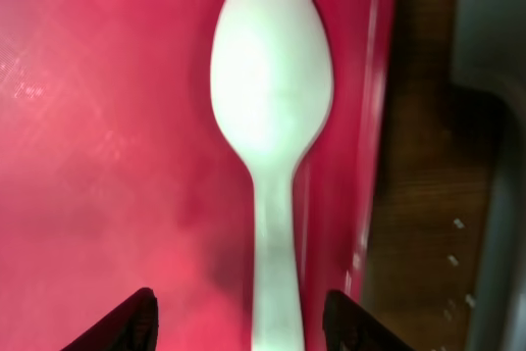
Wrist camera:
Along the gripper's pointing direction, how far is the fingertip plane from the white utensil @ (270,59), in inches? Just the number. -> 0.9
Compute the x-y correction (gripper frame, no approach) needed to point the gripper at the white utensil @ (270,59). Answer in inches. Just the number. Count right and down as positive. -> [0.3, -2.5]
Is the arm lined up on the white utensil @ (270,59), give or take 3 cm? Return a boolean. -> false
